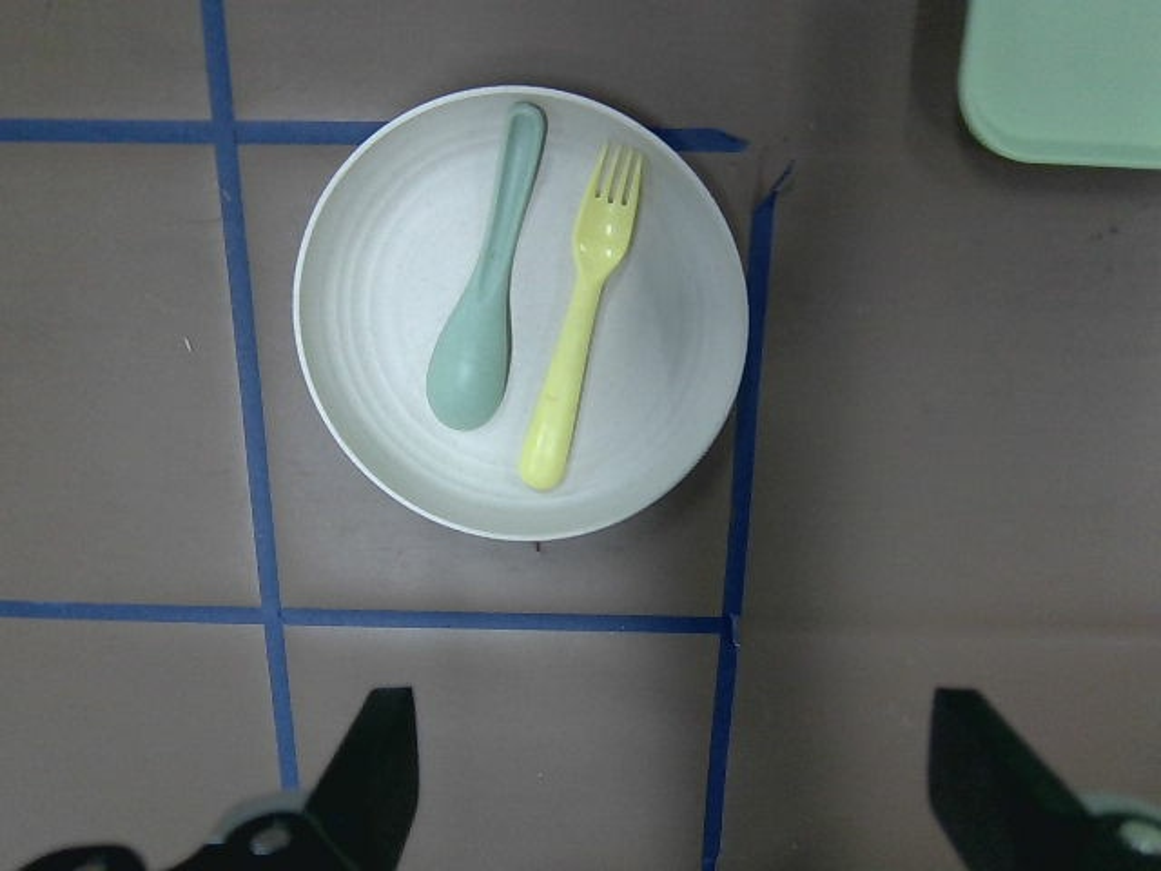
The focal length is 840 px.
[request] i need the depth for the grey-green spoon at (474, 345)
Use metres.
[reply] 0.390
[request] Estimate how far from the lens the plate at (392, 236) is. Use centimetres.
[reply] 37.8
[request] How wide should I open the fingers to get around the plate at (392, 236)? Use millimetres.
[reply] 209
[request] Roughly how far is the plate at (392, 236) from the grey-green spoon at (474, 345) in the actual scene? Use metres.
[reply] 0.061
